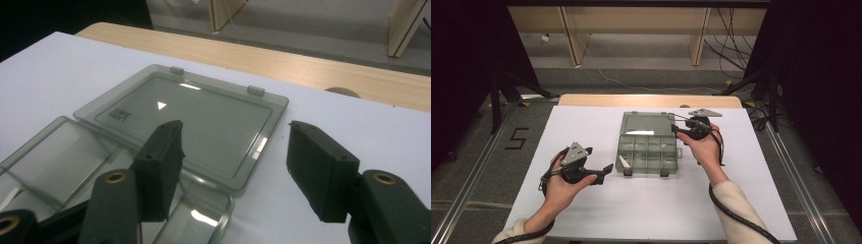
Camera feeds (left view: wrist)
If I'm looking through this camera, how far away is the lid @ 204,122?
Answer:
The camera is separated from the lid @ 204,122 by 252 mm.
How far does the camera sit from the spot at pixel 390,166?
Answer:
Along the camera's viewing axis, the spot at pixel 390,166 is 197 mm out.
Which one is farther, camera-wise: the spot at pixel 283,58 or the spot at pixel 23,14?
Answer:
Out of the spot at pixel 283,58 and the spot at pixel 23,14, the one further from the camera is the spot at pixel 23,14.
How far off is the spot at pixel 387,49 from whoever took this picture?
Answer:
In camera coordinates, the spot at pixel 387,49 has a depth of 1374 mm.
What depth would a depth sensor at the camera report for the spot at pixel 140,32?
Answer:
The estimated depth of the spot at pixel 140,32 from the camera is 467 mm.
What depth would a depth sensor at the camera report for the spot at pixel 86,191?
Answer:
Along the camera's viewing axis, the spot at pixel 86,191 is 211 mm out.
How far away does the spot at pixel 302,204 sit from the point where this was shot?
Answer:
Measured from the camera, the spot at pixel 302,204 is 184 mm away.
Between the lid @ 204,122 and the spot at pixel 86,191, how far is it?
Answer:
The Euclidean distance from the spot at pixel 86,191 to the lid @ 204,122 measures 136 mm.
